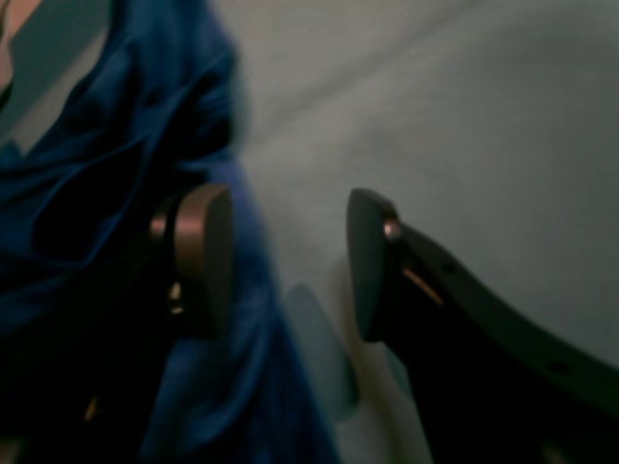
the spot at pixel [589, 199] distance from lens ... 4.3 inches
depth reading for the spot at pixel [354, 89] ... 5.9 inches
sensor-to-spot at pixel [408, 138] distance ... 5.3 inches
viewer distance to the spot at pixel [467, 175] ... 4.9 inches
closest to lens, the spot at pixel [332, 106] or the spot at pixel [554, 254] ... the spot at pixel [554, 254]
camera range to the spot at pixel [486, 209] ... 4.7 inches
